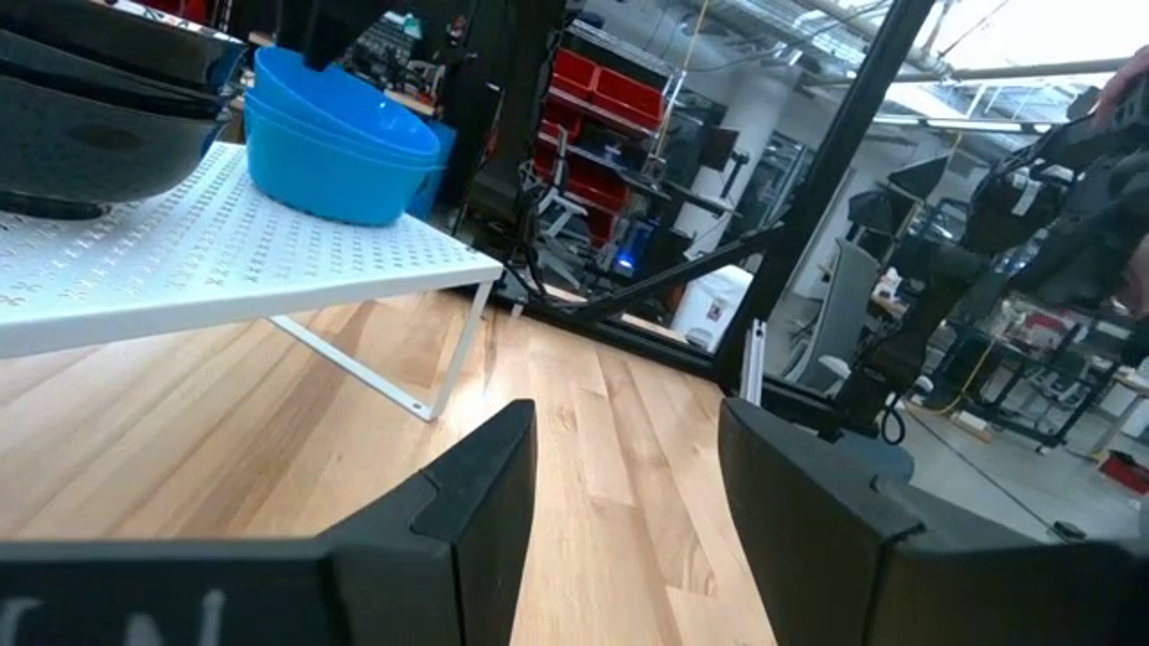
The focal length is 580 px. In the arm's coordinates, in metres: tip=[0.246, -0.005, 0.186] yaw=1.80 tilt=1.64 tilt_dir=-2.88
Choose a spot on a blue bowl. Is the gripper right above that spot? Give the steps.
Blue bowl: pixel (336, 185)
Where the gripper would land: below the picture
Offset right in the picture ≈ -0.155 m
Offset up in the picture ≈ 0.243 m
Picture right, in the arm's axes = (cos(yaw), sin(yaw)) = (cos(1.80), sin(1.80)) = (-0.227, 0.974)
Picture up, in the arm's axes = (-sin(yaw), cos(yaw)) = (-0.974, -0.227)
Move = offset right * picture right + offset up * picture up = -0.155 * (-0.227, 0.974) + 0.243 * (-0.974, -0.227) = (-0.201, -0.206) m
New position = tip + move = (0.246, -0.005) + (-0.201, -0.206) = (0.045, -0.211) m
Distance to move = sqrt((-0.201)^2 + (-0.206)^2) = 0.288 m
Lined up (within 0.02 m)? 0.288 >= 0.02, so no
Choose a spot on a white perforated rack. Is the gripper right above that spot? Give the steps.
White perforated rack: pixel (201, 257)
Where the gripper would land: below the picture
Offset right in the picture ≈ -0.162 m
Offset up in the picture ≈ 0.142 m
Picture right, in the arm's axes = (cos(yaw), sin(yaw)) = (cos(1.80), sin(1.80)) = (-0.227, 0.974)
Picture up, in the arm's axes = (-sin(yaw), cos(yaw)) = (-0.974, -0.227)
Move = offset right * picture right + offset up * picture up = -0.162 * (-0.227, 0.974) + 0.142 * (-0.974, -0.227) = (-0.102, -0.190) m
New position = tip + move = (0.246, -0.005) + (-0.102, -0.190) = (0.144, -0.195) m
Distance to move = sqrt((-0.102)^2 + (-0.190)^2) = 0.216 m
Lined up (within 0.02 m)? 0.216 >= 0.02, so no
